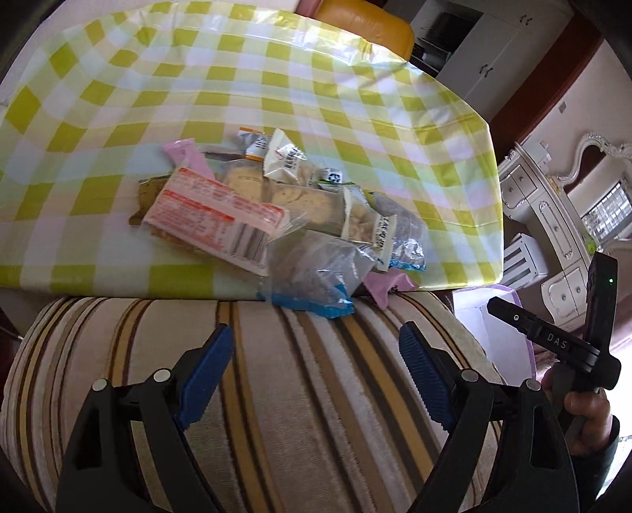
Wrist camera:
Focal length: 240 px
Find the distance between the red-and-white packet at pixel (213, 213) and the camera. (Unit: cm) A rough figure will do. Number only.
15
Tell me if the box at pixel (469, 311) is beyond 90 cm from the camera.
No
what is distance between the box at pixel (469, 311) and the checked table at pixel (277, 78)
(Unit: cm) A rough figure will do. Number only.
68
